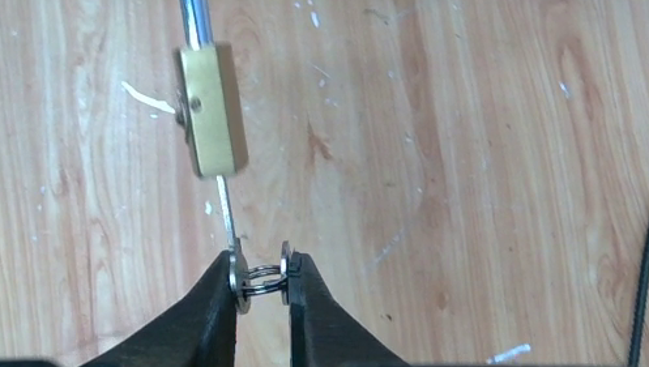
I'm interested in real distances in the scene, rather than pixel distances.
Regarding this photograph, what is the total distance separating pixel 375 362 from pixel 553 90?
0.985 feet

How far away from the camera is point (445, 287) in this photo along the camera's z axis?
320mm

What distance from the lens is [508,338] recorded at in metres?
0.320

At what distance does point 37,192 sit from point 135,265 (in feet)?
0.226

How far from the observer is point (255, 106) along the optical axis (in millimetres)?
321

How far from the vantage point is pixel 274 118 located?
12.65 inches

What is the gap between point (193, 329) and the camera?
91mm

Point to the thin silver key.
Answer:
[227, 218]

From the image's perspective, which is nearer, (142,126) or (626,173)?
(142,126)

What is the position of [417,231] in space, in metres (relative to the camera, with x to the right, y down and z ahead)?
(0.052, 0.028, 0.322)

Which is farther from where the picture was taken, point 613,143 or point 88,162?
point 613,143

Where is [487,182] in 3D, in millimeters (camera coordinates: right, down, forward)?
(93, -1, 329)

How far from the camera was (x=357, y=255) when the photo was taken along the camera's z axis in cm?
31.7

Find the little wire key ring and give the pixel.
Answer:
(264, 280)

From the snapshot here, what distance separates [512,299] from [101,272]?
0.757 feet

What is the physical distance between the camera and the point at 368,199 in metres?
0.321

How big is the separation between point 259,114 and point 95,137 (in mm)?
93

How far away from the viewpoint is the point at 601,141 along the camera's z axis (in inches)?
13.29

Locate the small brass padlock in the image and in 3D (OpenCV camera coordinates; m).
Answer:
(212, 127), at (-0.022, -0.011, 0.109)
